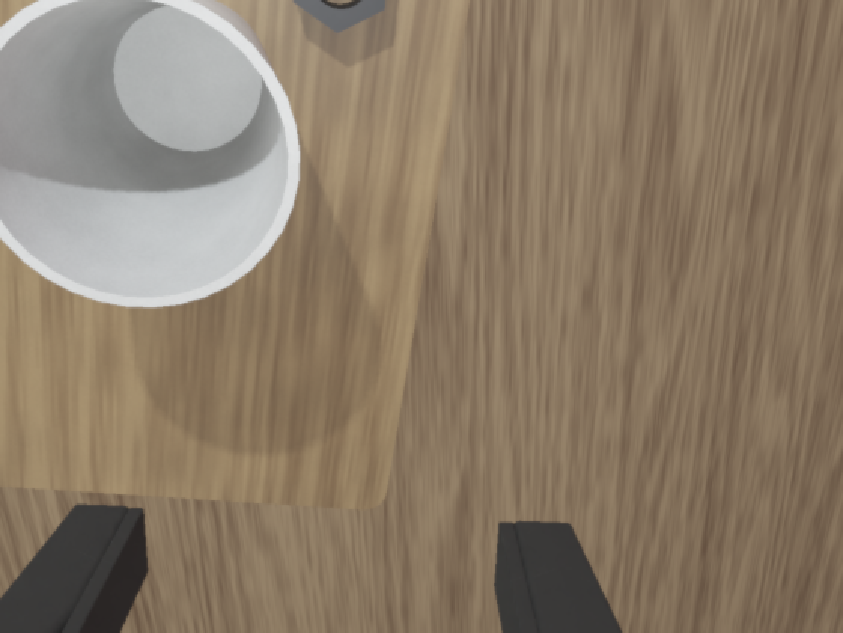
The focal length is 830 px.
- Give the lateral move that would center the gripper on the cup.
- 9 cm to the left.
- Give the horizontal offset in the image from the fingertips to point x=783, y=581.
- 22 cm to the right.
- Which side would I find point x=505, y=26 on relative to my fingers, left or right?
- Right.
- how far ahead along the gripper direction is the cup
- 19 cm.
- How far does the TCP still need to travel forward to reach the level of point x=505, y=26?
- 21 cm.
